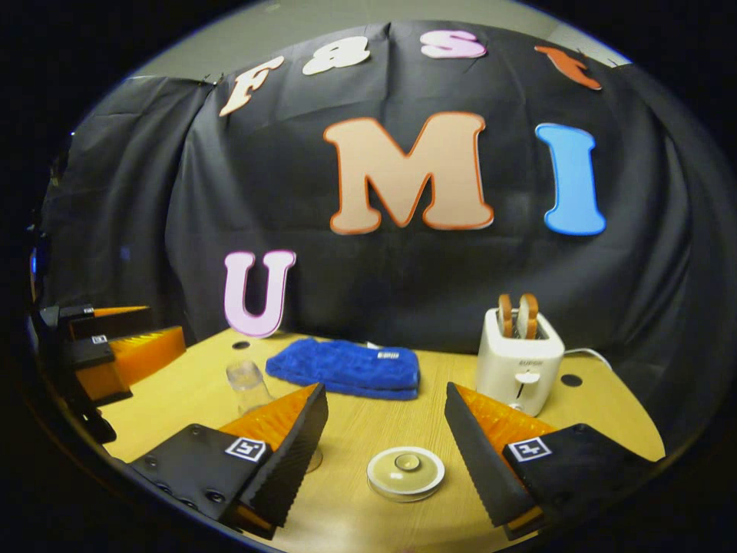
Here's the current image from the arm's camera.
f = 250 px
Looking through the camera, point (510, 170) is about 16.5 in away.
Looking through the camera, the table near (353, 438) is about 11.6 in away.
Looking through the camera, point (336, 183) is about 21.7 in away.
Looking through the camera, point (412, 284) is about 22.1 in away.
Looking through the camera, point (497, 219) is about 18.0 in away.
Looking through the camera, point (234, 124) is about 21.4 in away.
